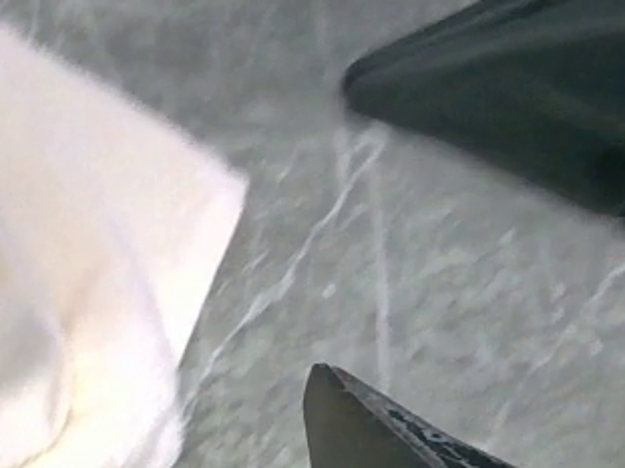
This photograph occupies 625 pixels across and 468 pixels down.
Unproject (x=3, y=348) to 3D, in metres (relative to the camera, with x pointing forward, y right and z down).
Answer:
(0.280, -0.105, 0.039)

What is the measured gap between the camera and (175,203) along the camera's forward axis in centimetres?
42.6

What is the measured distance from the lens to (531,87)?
0.230 meters

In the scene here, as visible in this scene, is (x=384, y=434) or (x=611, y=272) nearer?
(x=384, y=434)

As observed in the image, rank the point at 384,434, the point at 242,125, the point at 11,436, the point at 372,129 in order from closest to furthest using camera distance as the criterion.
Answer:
1. the point at 384,434
2. the point at 11,436
3. the point at 242,125
4. the point at 372,129

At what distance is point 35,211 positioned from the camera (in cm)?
38.0

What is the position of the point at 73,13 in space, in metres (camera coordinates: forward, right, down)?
(0.431, -0.121, -0.113)

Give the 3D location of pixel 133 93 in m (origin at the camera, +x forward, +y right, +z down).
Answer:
(0.435, -0.091, -0.071)

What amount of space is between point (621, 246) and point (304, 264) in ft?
0.799

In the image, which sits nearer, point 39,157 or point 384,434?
point 384,434

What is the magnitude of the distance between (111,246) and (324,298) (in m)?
0.120

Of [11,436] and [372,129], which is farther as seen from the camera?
[372,129]

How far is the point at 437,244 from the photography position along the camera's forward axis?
516mm

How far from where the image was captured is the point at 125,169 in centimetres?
41.6

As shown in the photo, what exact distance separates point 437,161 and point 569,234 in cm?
10.3

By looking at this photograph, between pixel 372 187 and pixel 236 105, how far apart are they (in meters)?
0.091

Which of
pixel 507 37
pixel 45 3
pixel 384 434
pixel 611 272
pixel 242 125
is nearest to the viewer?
pixel 384 434

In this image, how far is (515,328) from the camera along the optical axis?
20.83 inches

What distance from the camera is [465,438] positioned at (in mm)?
482

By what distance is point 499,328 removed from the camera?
0.521 meters

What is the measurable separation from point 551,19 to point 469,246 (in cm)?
31.5

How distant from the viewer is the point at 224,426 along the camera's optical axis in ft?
1.324

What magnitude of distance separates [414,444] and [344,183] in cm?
38.9
